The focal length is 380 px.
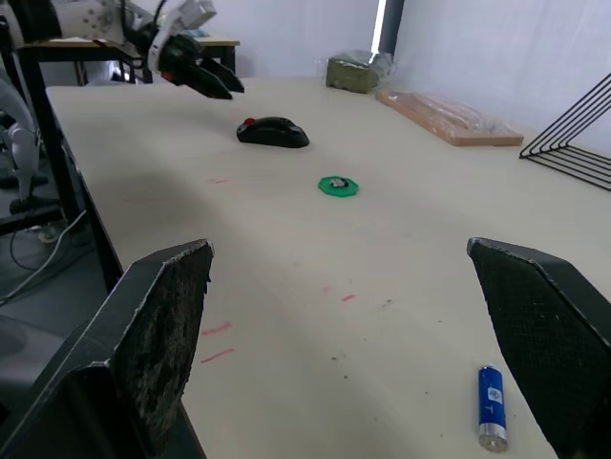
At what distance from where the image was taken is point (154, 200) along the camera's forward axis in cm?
38.4

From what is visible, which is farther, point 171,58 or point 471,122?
point 471,122

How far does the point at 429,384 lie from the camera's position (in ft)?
0.719

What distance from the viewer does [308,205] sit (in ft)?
1.306

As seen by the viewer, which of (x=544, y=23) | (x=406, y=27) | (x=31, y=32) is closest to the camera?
(x=31, y=32)

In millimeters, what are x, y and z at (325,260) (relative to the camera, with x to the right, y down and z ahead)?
(18, 30, 316)

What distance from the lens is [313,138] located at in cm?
57.6

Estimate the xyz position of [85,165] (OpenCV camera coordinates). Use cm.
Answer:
(-25.8, -6.9, 43.8)

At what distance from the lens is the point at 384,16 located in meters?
1.074

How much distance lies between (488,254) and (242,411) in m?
0.161

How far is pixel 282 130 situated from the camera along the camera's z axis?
0.527m

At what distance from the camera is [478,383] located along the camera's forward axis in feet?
0.721

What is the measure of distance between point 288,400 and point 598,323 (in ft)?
0.574

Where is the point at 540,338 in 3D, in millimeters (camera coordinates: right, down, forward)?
(46, 22, 72)

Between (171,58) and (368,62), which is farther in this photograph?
(368,62)

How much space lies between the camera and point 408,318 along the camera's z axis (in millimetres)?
266

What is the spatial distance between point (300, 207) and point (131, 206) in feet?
0.556

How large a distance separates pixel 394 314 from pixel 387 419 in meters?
0.083

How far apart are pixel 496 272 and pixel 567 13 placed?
2.989 ft

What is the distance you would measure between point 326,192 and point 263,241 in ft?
0.398

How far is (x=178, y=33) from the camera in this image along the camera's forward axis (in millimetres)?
483

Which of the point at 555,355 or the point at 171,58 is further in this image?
the point at 171,58

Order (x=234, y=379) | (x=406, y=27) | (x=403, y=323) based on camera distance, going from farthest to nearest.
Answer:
(x=406, y=27), (x=403, y=323), (x=234, y=379)
